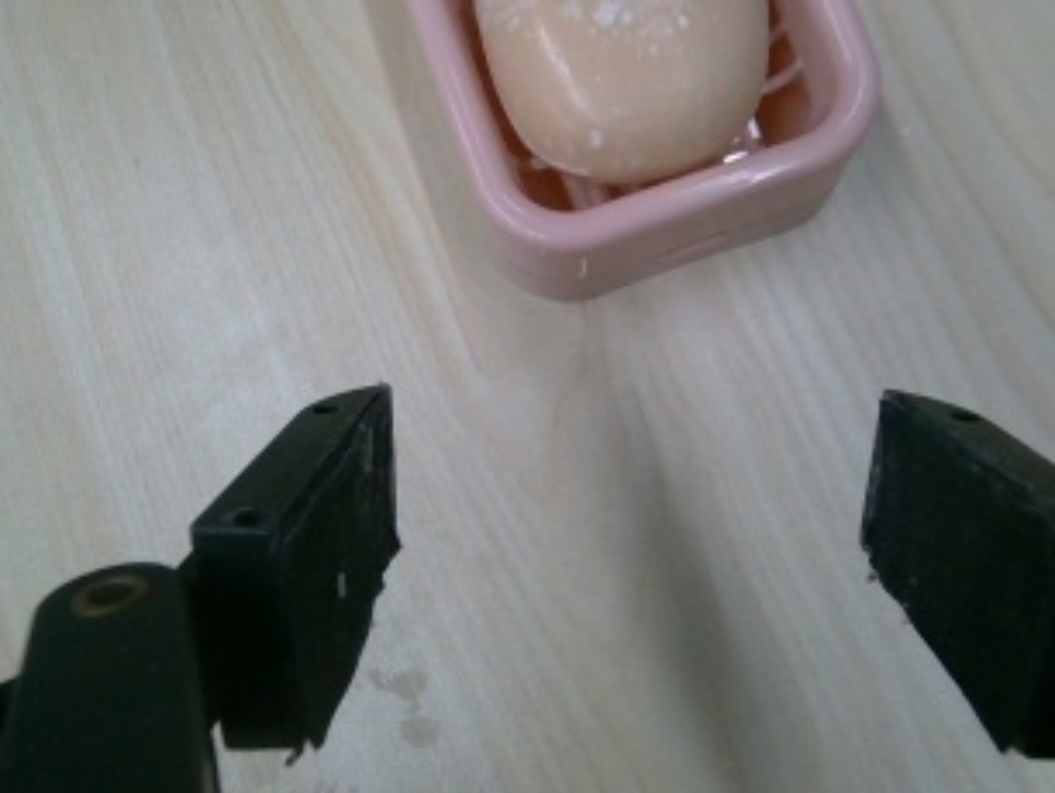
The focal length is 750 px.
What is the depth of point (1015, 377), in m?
0.170
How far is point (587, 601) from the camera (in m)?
0.167
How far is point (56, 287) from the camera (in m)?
0.184
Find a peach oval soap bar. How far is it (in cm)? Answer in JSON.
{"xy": [622, 43], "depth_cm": 13.9}
